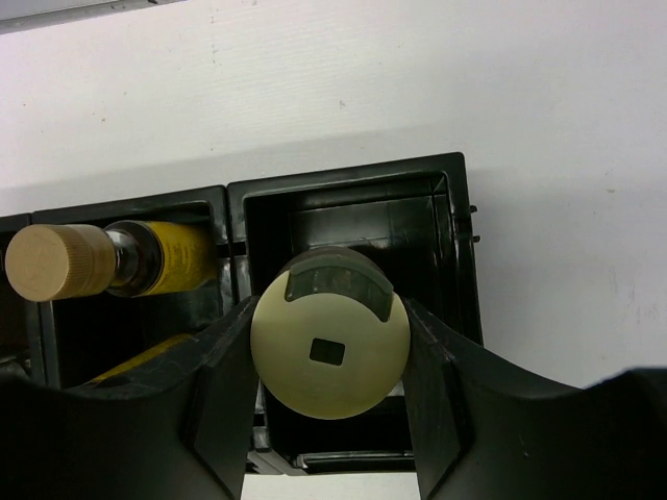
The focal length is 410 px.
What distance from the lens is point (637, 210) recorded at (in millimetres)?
251

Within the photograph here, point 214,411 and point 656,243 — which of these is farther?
point 656,243

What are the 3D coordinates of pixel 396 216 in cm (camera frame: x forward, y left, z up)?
(27.4, -4.4, 2.1)

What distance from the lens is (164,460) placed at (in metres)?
0.067

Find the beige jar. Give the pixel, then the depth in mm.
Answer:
(328, 346), 117 mm

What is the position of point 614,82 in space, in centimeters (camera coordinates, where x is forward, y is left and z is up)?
(25.3, -17.7, 10.3)

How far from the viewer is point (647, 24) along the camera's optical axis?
0.249 metres

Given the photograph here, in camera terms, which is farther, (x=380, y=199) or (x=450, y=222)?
(x=380, y=199)

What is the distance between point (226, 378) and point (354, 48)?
0.822ft

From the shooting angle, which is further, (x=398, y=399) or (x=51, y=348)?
(x=398, y=399)

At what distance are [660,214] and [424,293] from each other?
5.93 inches

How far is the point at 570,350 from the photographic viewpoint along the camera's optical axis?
10.16 inches

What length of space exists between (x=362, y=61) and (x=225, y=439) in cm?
25.5

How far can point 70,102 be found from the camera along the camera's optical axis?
0.320 m

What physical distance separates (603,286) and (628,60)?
14.1 centimetres

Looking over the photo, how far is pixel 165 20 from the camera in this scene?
12.02 inches

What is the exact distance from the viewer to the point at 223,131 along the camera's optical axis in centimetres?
29.7

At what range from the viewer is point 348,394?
0.120 meters
